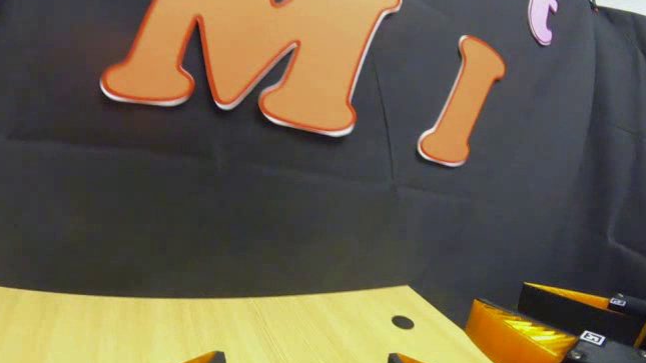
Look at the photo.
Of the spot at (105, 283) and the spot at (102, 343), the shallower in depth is the spot at (102, 343).
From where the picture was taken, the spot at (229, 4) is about 0.35 m away.
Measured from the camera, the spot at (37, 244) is 0.38 m away.
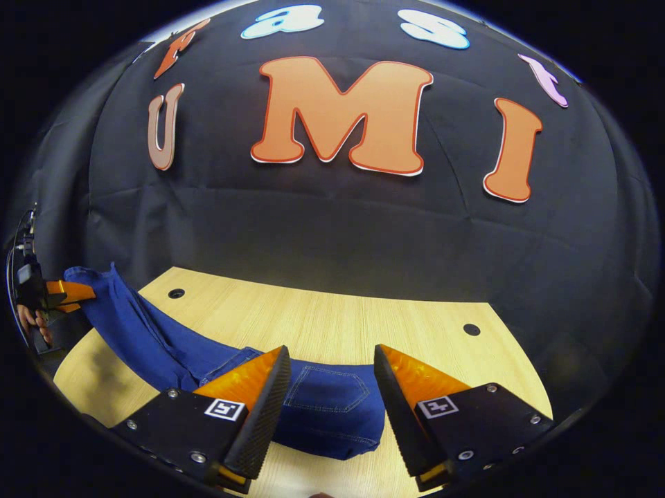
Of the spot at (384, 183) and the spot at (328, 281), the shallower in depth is the spot at (384, 183).
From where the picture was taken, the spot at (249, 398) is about 0.08 m away.
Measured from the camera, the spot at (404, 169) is 0.42 m away.
